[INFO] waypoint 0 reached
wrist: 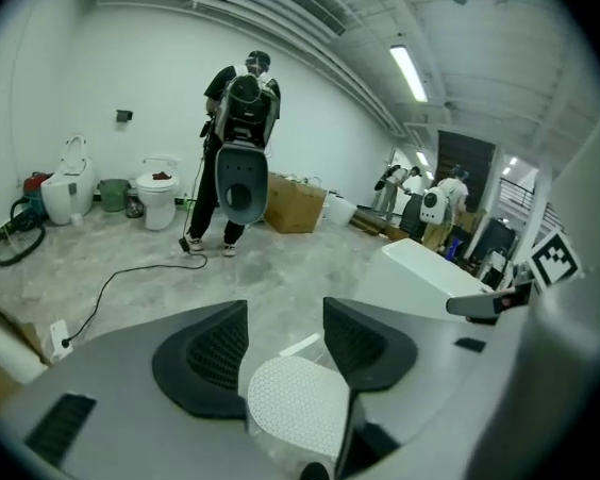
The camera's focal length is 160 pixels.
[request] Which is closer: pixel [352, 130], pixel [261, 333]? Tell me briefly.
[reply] Between pixel [261, 333] and pixel [352, 130], the nearer to the camera turns out to be pixel [261, 333].
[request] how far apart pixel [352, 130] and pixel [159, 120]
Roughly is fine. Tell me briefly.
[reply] Pixel [352, 130] and pixel [159, 120] are 3.2 meters apart.
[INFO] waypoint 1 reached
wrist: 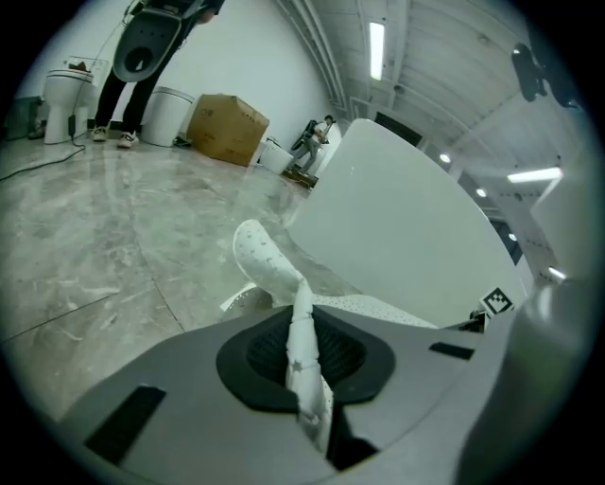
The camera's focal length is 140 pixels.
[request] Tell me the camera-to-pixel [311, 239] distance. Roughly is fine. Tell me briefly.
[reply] In camera coordinates, pixel [311, 239] has a depth of 0.6 meters.
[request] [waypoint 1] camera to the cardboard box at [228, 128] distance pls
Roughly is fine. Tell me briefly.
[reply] From the lens, the cardboard box at [228, 128] is about 1.1 meters away.
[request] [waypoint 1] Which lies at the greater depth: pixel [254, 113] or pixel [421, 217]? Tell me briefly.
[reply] Between pixel [254, 113] and pixel [421, 217], the one lying at greater depth is pixel [254, 113].
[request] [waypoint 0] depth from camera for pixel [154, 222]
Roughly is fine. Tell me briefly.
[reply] The distance from the camera to pixel [154, 222] is 1.1 meters.
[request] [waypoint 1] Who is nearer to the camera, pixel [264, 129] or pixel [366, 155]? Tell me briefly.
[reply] Between pixel [366, 155] and pixel [264, 129], the nearer to the camera turns out to be pixel [366, 155].
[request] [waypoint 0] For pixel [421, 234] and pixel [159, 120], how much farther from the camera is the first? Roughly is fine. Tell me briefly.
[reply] Behind pixel [159, 120], at a greater camera distance, sits pixel [421, 234], by 1.6 meters.
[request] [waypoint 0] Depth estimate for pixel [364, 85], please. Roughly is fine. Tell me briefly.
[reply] The camera sees pixel [364, 85] at a depth of 1.8 meters.
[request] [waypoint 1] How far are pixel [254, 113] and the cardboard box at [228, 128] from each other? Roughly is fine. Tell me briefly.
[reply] The segment joining pixel [254, 113] and the cardboard box at [228, 128] has a length of 0.3 meters.
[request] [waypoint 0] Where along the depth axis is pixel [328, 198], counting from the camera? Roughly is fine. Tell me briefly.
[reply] The z-distance from the camera to pixel [328, 198] is 3.1 meters.
